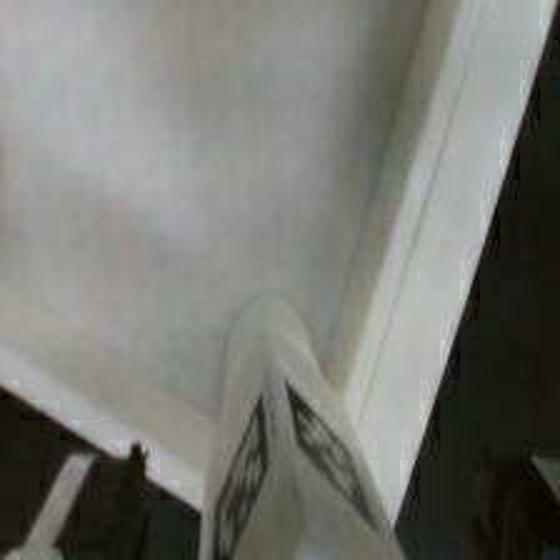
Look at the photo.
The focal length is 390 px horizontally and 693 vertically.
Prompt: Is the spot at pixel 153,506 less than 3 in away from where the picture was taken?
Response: no

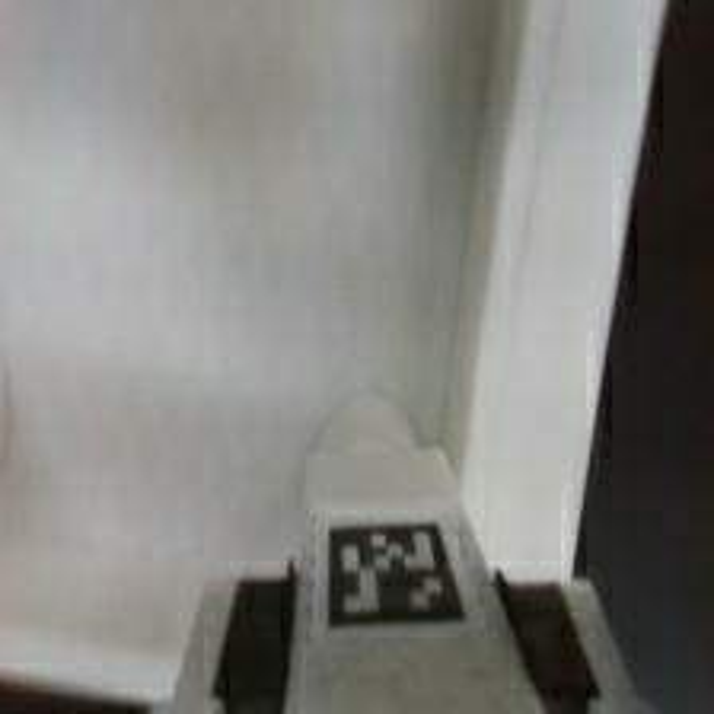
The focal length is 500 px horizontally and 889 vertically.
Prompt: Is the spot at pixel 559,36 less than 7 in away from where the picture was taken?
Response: yes

